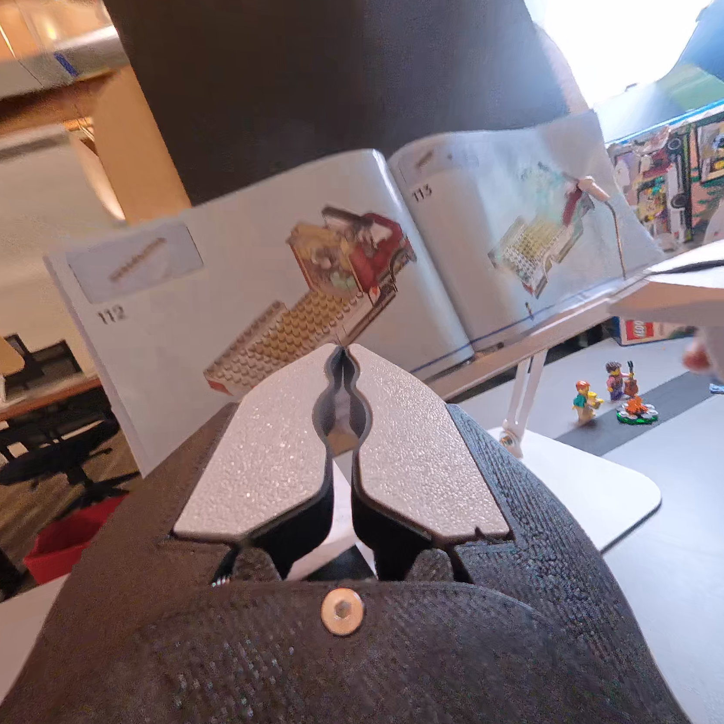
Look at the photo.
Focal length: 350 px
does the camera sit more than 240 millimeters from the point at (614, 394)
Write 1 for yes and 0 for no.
1
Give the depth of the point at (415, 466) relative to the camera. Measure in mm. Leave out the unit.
77
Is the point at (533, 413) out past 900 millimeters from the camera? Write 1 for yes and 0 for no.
0
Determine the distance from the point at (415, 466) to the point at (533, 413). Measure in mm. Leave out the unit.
408
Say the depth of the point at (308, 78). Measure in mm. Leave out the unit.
210
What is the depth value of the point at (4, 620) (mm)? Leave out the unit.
342
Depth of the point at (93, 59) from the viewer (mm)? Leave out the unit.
2248
